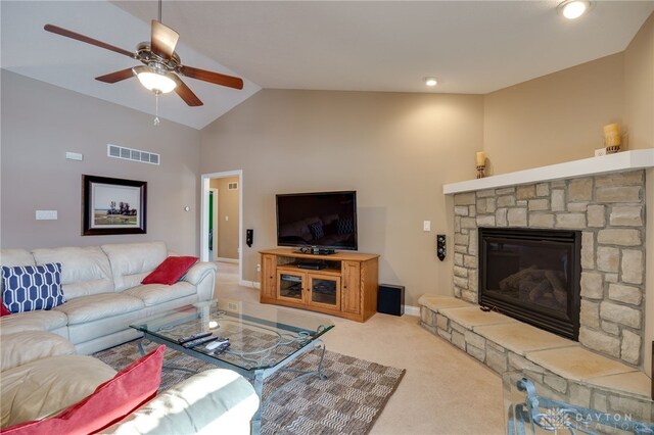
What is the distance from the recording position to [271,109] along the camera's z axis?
4.75 m

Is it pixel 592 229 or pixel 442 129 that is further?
pixel 442 129

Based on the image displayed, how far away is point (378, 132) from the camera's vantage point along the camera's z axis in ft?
12.9

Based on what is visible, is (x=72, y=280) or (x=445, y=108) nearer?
(x=72, y=280)

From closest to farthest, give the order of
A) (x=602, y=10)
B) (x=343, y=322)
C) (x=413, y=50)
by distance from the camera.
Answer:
(x=602, y=10) → (x=413, y=50) → (x=343, y=322)

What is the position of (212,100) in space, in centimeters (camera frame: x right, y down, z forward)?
(-191, -194, 482)

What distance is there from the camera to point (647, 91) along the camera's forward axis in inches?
79.6

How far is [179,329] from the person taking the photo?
7.19 ft

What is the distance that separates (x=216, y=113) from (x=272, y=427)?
4.97 m

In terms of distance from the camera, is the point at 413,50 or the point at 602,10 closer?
the point at 602,10

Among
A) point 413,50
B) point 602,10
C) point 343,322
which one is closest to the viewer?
point 602,10

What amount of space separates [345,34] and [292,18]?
479 millimetres

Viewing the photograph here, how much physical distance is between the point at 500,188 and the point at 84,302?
409cm

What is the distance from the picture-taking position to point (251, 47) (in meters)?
3.16

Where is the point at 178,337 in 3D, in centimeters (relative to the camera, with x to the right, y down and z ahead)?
(-104, 84, 203)

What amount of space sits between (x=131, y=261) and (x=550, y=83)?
4.96 meters

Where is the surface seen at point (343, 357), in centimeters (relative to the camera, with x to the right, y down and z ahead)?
(15, 124, 257)

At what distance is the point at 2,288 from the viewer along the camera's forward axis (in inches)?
94.7

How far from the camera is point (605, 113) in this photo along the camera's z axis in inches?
96.7

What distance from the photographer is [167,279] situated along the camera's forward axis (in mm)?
3385

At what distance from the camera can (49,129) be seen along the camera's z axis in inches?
143

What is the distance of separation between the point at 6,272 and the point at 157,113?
3088 mm

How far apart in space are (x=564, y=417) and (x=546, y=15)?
2.48 metres
